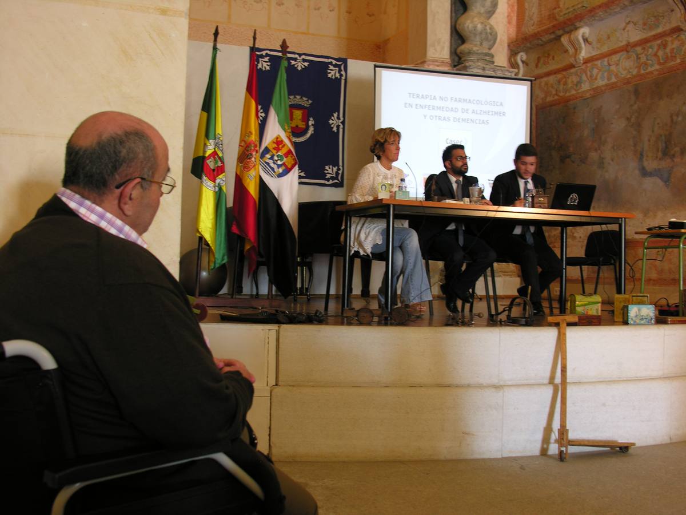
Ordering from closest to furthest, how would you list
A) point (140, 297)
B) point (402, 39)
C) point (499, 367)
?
point (140, 297) → point (499, 367) → point (402, 39)

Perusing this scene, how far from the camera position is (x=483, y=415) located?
132 inches

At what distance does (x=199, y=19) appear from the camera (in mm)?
9391

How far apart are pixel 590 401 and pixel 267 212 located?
279 centimetres

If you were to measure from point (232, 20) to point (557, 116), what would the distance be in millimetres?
4857

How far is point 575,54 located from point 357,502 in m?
6.87

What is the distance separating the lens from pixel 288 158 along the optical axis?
5273 millimetres

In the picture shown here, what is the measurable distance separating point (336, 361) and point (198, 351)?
2.07 meters

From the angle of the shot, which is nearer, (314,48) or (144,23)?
(144,23)

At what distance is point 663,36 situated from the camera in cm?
676

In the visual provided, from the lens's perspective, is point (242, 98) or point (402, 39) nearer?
point (242, 98)

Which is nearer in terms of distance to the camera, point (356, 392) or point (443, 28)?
point (356, 392)

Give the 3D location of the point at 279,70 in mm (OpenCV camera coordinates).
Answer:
(-544, -1612, 5562)

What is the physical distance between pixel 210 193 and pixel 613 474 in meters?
3.32

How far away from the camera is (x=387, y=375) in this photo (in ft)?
10.8

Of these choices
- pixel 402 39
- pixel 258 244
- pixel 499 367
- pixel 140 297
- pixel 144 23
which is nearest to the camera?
pixel 140 297

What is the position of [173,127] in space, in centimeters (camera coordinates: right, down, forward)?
(-77, -59, 294)

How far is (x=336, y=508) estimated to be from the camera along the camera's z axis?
2520mm

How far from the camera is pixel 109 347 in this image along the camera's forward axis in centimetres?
116

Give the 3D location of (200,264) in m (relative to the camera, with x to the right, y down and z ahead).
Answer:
(-1.06, 0.05, 4.78)

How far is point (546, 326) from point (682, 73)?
432 cm

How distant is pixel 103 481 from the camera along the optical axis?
123cm

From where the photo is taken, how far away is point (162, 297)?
3.95ft
